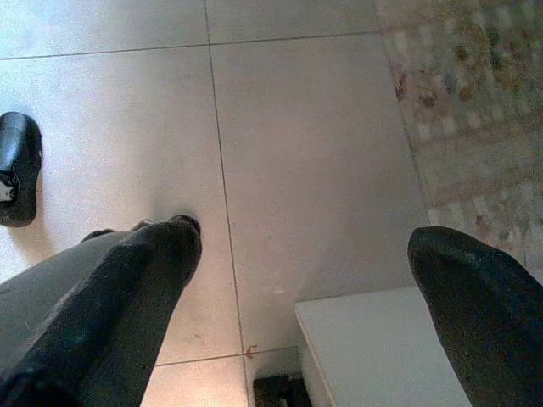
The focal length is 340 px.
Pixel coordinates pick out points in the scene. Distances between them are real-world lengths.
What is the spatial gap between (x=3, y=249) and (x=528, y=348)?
29.61 inches

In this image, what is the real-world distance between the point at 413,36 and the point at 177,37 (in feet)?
1.461

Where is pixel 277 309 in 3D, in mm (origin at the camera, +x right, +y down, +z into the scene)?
(11, 206, 649)

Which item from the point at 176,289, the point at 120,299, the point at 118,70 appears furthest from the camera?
the point at 118,70

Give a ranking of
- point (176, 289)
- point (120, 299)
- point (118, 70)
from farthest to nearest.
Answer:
point (118, 70) > point (176, 289) > point (120, 299)

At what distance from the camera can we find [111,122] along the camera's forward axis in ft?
2.006

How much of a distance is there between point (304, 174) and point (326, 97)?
150mm

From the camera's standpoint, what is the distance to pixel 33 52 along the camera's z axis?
1.979 ft

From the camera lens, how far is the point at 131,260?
7.2cm

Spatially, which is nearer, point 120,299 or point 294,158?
point 120,299

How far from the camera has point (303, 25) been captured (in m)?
0.637

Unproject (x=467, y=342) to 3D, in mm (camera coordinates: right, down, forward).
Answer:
(44, 32, 77)

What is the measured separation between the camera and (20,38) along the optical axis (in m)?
0.602

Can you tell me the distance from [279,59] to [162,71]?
214 millimetres

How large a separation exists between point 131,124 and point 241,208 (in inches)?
9.77

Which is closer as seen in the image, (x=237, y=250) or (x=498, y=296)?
(x=498, y=296)

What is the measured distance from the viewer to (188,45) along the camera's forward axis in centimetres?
61.9

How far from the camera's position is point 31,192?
594 mm

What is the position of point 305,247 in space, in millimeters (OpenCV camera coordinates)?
(62, 89, 648)

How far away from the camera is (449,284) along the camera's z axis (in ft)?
0.269

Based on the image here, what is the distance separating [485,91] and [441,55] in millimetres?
113

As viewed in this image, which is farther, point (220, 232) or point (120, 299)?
point (220, 232)

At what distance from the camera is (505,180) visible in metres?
0.684
